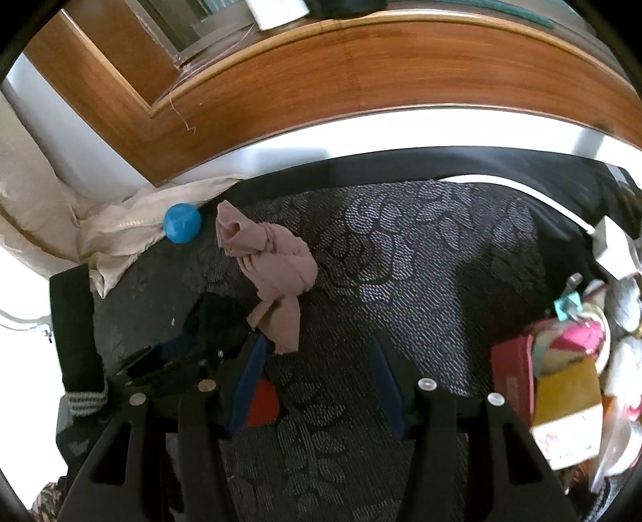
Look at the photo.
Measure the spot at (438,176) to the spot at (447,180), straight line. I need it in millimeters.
13 millimeters

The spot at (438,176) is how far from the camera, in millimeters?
216 millimeters

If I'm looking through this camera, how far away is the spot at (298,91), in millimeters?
194 millimeters

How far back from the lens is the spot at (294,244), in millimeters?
200 millimeters

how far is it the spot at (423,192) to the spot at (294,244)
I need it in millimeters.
133 millimeters

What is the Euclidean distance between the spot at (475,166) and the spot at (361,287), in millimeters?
185 millimeters

